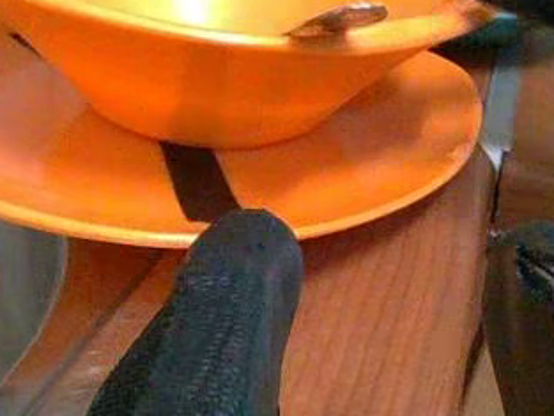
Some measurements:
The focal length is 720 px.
1. What's the depth of point x=455, y=105 in this frame? A rough figure will do.
0.29 metres.
2. Tell me if point x=528, y=140 is farther away than point x=193, y=195. Answer yes or no.
Yes.
3. Could you work out the distance between point x=261, y=45 and point x=455, y=105? A rough figure will do.
0.13 metres.
4. need distance point x=184, y=149 to point x=193, y=195
A rough figure will do.
0.03 metres.
5. Which is closer: point x=184, y=149, point x=261, y=45?
Point x=261, y=45.
